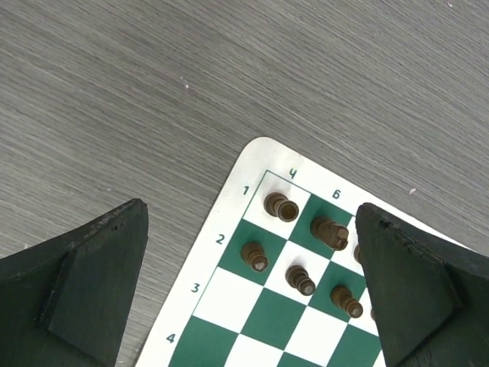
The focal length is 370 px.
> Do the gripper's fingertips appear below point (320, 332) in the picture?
No.
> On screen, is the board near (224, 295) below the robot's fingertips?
Yes.
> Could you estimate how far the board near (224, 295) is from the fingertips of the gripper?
12.7 centimetres away.
